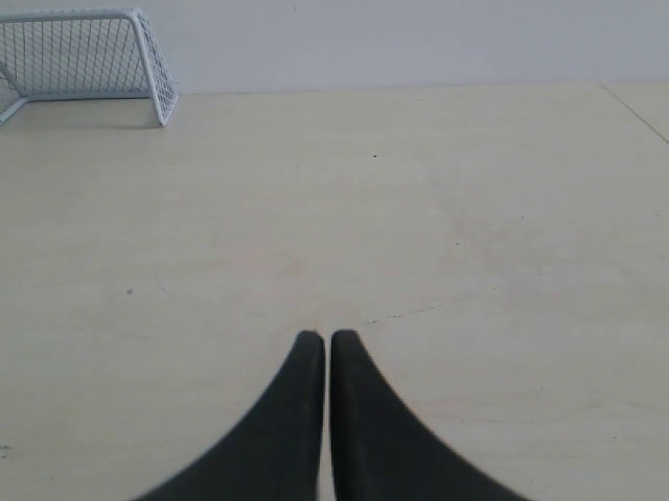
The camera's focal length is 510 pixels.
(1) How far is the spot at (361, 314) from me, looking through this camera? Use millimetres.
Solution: 357 mm.
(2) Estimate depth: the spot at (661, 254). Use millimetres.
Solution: 398 mm.
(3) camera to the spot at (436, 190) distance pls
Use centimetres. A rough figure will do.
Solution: 48 cm.
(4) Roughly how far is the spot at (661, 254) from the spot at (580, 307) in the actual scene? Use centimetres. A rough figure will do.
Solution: 10 cm.
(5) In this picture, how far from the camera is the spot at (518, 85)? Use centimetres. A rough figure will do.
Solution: 67 cm.
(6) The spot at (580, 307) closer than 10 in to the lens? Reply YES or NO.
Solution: NO.
